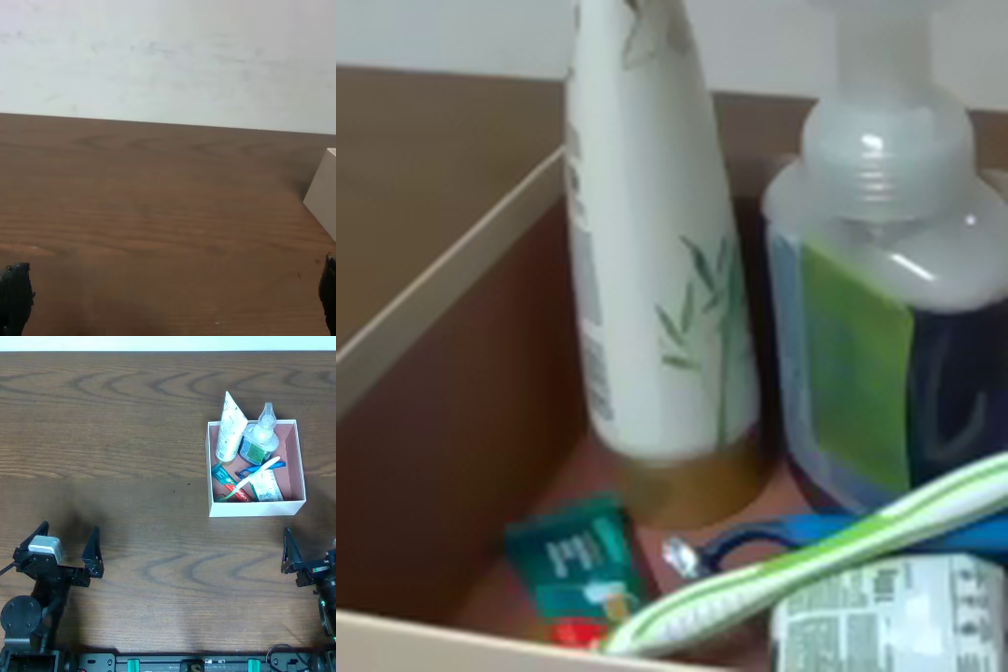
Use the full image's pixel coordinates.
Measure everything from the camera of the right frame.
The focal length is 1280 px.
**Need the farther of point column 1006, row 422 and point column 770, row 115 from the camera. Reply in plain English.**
Point column 770, row 115 is the farther one.

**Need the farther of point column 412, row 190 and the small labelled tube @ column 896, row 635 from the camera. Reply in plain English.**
Point column 412, row 190 is the farther one.

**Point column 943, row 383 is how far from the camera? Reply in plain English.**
296 mm, roughly.

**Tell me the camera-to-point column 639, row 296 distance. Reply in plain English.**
Around 325 mm.

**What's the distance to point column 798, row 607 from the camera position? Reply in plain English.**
Looks like 299 mm.

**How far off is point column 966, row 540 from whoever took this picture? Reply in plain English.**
Point column 966, row 540 sits about 302 mm away.

